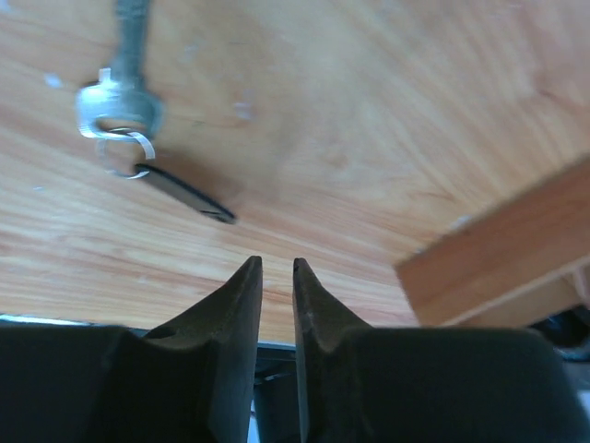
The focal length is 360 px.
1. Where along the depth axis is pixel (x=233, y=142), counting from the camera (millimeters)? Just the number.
137
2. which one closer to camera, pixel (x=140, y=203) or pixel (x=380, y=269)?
pixel (x=140, y=203)
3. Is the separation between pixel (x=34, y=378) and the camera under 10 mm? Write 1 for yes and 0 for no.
0
